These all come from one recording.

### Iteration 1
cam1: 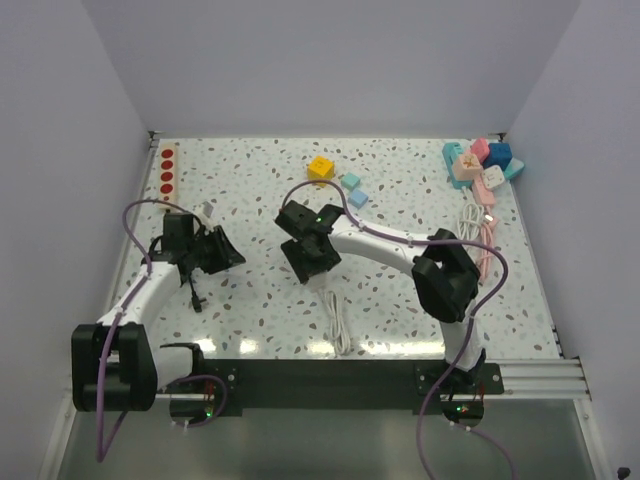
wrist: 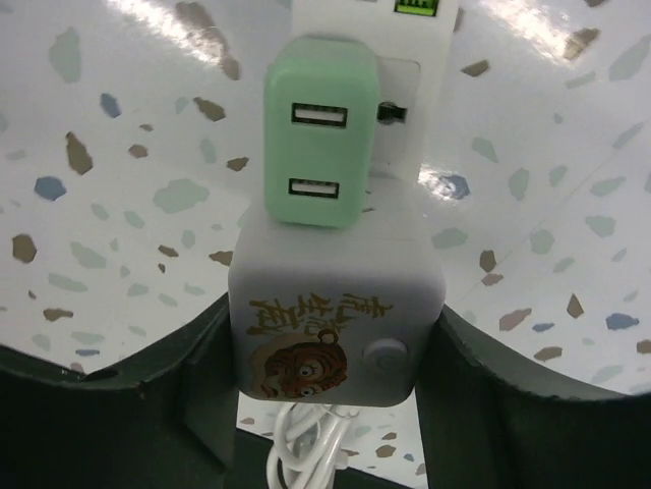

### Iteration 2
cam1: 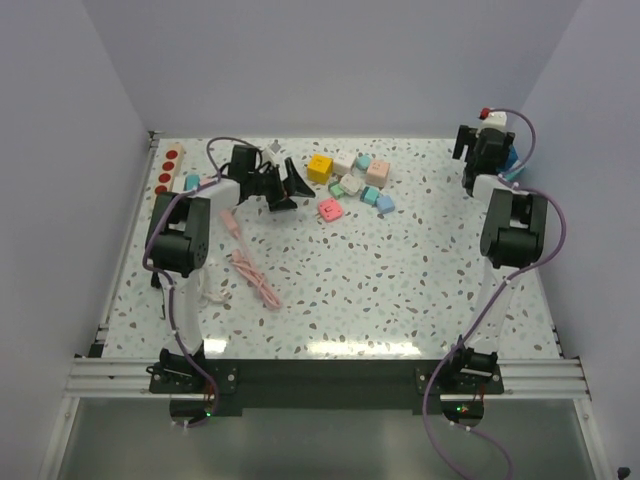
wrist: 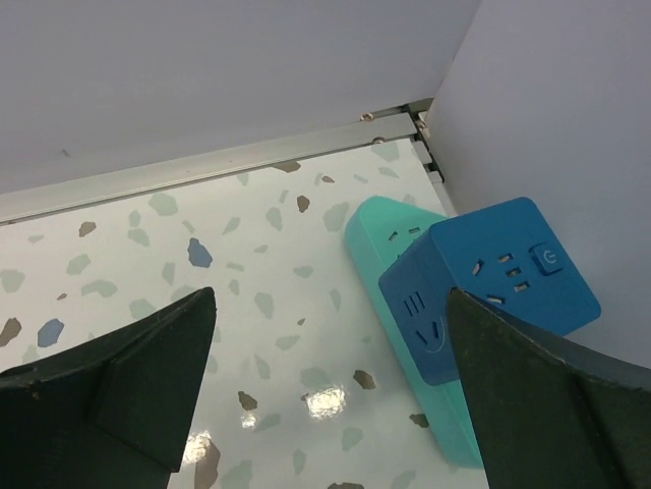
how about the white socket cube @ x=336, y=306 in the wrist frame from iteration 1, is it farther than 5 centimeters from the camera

yes

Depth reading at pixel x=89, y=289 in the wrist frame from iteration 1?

22.3 centimeters

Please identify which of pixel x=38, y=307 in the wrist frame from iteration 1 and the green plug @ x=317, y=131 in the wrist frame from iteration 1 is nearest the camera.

the green plug @ x=317, y=131 in the wrist frame from iteration 1

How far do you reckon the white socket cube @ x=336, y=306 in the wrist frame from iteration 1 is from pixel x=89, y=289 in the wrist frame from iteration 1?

18.4 centimeters

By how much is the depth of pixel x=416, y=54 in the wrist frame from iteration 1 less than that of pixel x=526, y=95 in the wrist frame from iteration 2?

11.8 centimeters

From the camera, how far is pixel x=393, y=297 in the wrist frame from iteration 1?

10.2 centimeters

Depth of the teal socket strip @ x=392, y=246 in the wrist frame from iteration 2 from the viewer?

23.5 centimeters

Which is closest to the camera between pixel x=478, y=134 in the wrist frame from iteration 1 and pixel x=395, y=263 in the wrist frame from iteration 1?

pixel x=395, y=263 in the wrist frame from iteration 1

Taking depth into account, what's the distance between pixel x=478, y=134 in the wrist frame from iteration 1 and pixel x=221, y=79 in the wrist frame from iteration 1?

10.7 centimeters

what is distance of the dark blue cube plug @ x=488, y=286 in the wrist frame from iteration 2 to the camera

16.0 centimeters

